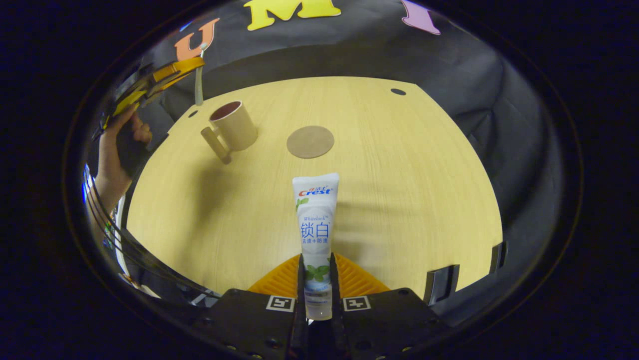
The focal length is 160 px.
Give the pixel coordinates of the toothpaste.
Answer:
(315,215)

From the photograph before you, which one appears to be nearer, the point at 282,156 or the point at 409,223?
the point at 409,223

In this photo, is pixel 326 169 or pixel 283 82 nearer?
pixel 326 169

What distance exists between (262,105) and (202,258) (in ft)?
1.457

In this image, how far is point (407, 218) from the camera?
7.90 inches

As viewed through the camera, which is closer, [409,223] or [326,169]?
[409,223]

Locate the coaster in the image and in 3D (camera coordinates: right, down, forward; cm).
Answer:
(310,141), at (-1.9, -9.0, 28.8)

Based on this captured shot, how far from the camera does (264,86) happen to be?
477 mm

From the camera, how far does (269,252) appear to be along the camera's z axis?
0.194 meters

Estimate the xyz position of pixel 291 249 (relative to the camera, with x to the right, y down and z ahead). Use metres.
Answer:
(-0.038, 0.097, 0.195)

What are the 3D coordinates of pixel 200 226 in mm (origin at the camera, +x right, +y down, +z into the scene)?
(-212, 84, 218)

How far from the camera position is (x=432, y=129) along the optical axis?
29.0 cm

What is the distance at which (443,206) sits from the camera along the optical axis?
0.660 ft

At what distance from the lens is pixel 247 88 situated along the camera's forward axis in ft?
1.619

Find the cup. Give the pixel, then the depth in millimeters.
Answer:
[233, 125], 244 millimeters

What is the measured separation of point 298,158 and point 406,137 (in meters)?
0.219

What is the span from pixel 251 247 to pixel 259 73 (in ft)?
2.219

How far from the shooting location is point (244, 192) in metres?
0.245

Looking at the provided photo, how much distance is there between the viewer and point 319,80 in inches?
17.81

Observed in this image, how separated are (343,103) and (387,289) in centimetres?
41.5

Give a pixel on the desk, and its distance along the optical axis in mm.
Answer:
(409, 175), 235 mm
